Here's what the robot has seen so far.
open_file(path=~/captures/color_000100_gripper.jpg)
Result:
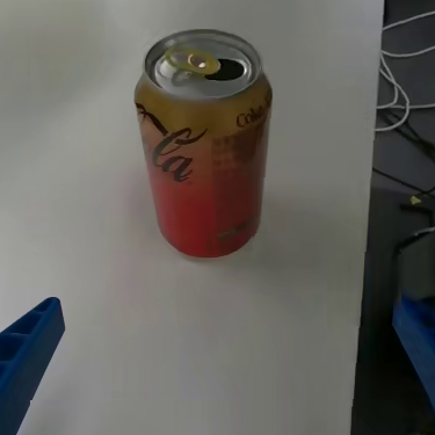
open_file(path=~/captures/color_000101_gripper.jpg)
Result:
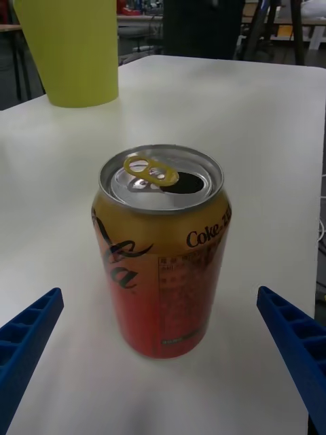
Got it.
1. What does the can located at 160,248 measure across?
About 2.4 inches.
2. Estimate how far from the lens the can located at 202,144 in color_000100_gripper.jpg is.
About 8.0 inches.
